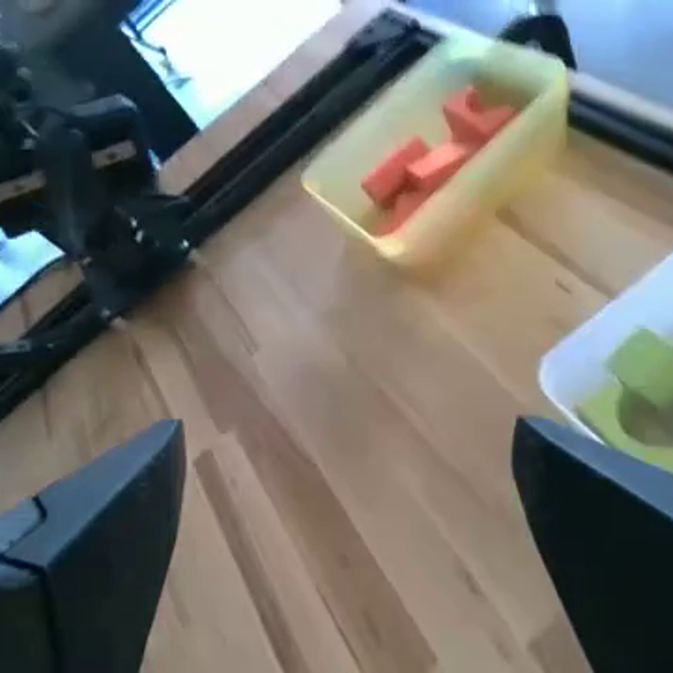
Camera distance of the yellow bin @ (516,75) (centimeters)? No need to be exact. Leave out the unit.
47
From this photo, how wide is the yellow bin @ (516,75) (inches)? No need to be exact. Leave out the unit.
8
